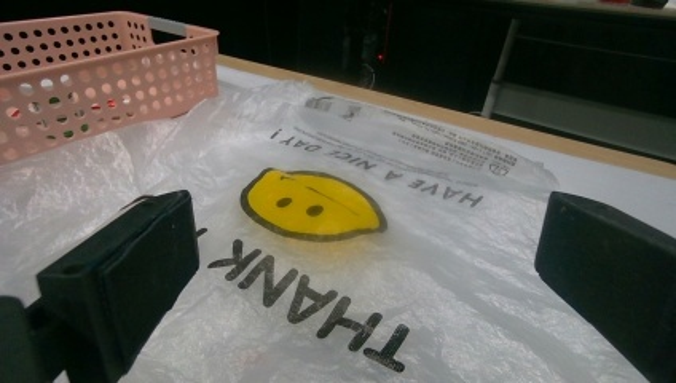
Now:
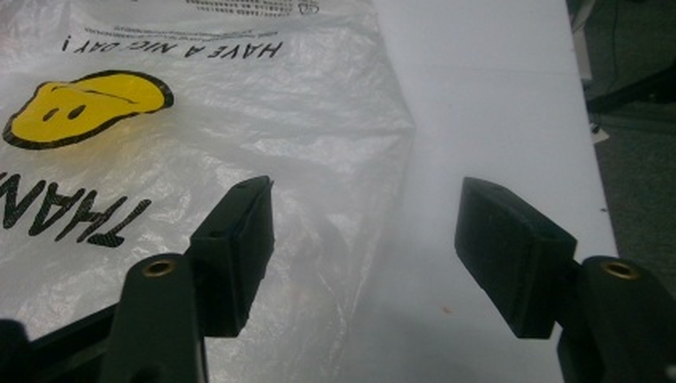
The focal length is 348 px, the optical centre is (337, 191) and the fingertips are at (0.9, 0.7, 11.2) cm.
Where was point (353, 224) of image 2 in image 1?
out of view
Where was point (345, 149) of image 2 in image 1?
[580, 330]
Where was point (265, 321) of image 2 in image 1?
out of view
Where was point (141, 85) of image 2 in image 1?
[354, 196]
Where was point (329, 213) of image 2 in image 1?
out of view
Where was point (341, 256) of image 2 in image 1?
out of view
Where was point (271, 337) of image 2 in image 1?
out of view
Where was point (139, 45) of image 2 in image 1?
[343, 155]
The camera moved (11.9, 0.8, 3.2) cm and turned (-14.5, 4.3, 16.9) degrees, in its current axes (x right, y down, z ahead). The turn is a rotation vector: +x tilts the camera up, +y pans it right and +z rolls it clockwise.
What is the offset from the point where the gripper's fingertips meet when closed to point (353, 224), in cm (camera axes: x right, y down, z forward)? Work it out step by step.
Match in image 1: out of view, so can't triangulate
Depth by eye ≈ 14.5 cm
Right of the camera = (x − centre x) × depth / focal length = (353 − 337) × 14.5 / 348 = 0.7 cm
Down from the camera = (y − centre y) × depth / focal length = (224 − 191) × 14.5 / 348 = 1.4 cm
Offset = (right, down, depth) − fingertips = (0.7, 1.4, 14.5) − (0.9, 0.7, 11.2) = (-0.2, 0.7, 3.3) cm
Would the fingertips close on that exact spot? no
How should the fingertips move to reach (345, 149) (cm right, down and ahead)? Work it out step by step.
Match in image 1: (580, 330)
Lens distortion: small
With the camera's turn undone = (580, 330) rotated by (14.5, -4.3, -16.9) degrees = (549, 168)
Parallax in x = 549 − 345 = 204 px
Pixels from centre = 549 − 337 = 212 px
Depth = (focal length × move right − pixels from centre × move ahead) / parallax = (348 × 11.9 − 212 × 3.2) / 204 = (4141.2 − 678.4) / 204 = 3462.8 / 204 = 17.0 cm
Right of the camera = (x − centre x) × depth / focal length = (345 − 337) × 17.0 / 348 = 0.4 cm
Down from the camera = (y − centre y) × depth / focal length = (149 − 191) × 17.0 / 348 = -2.1 cm
Offset = (right, down, depth) − fingertips = (0.4, -2.1, 17.0) − (0.9, 0.7, 11.2) = (-0.5, -2.8, 5.8) cm
Would the fingertips close on that exact spot? no
